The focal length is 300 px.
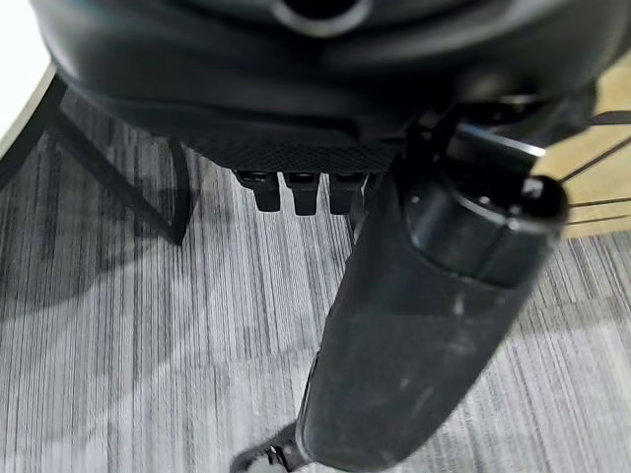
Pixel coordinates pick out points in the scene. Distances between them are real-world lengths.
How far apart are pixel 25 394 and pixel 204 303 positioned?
351 mm

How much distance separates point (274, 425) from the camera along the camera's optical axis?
551mm

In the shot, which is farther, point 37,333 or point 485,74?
point 37,333

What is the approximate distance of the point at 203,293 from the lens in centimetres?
61.5

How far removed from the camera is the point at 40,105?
10.04 inches

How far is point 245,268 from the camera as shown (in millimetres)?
635

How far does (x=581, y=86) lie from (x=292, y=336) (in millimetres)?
600

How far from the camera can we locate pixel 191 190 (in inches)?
26.60

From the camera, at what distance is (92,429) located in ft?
1.746

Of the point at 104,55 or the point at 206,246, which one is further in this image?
the point at 206,246

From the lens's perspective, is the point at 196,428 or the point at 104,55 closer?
the point at 104,55

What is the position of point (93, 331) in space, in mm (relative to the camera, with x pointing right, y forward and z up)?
(-464, 581, -160)

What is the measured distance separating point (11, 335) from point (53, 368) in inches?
4.37

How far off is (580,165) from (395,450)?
12.56 inches

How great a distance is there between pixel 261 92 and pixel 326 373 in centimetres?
6.1

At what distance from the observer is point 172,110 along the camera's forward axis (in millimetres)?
53

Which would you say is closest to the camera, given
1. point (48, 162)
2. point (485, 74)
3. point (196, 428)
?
point (485, 74)

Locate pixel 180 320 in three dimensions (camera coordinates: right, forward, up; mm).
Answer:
(-300, 597, -142)

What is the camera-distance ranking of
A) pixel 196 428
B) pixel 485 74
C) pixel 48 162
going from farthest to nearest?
pixel 48 162 → pixel 196 428 → pixel 485 74

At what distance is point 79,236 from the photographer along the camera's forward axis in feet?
2.073

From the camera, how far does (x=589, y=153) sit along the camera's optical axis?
0.833ft

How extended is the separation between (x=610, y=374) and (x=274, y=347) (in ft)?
2.302

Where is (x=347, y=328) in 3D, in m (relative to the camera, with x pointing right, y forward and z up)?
(0.003, 0.062, -0.017)
